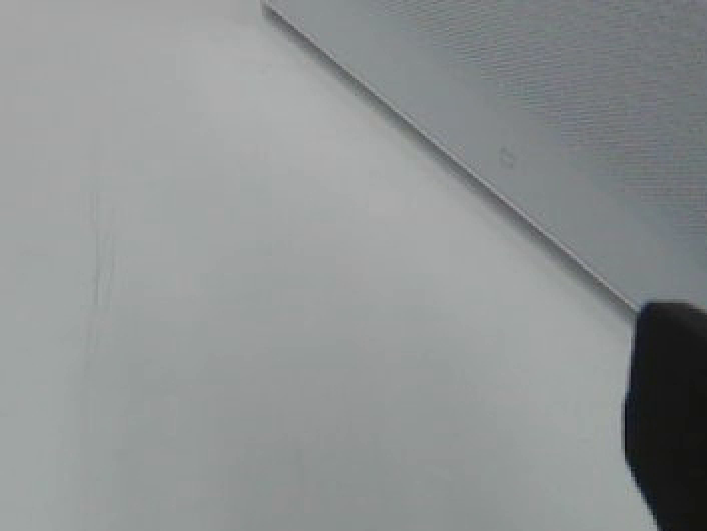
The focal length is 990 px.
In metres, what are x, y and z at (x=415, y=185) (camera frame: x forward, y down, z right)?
(0.491, -0.039, 0.030)

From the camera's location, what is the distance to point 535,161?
45.5 centimetres

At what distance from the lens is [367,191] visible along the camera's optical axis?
1.598 ft

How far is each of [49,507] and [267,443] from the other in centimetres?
8.7

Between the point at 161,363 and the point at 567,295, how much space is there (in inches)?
7.15

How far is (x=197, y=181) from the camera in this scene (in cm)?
48.3

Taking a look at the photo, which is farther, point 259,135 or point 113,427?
point 259,135

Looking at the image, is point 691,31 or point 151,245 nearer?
point 691,31

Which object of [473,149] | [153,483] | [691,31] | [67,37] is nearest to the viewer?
[691,31]

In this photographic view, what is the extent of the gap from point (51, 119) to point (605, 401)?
29.9 centimetres

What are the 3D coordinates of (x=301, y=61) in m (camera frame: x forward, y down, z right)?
(0.542, -0.113, -0.028)

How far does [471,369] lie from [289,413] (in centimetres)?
8.0

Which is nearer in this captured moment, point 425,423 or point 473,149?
point 425,423

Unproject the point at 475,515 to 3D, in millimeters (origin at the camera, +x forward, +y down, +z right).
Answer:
(394, 92, 44)

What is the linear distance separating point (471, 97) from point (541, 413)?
5.68 inches

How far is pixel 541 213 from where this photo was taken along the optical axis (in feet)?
1.55

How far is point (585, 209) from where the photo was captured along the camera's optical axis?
0.45 meters

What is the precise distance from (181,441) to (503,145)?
198 millimetres

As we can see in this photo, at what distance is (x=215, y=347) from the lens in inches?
16.83

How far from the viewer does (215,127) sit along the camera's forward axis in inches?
19.94

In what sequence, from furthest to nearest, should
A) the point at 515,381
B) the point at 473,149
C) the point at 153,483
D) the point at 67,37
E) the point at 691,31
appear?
1. the point at 67,37
2. the point at 473,149
3. the point at 515,381
4. the point at 153,483
5. the point at 691,31

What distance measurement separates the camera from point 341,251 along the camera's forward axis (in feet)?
1.52

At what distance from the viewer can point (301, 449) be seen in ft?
1.32
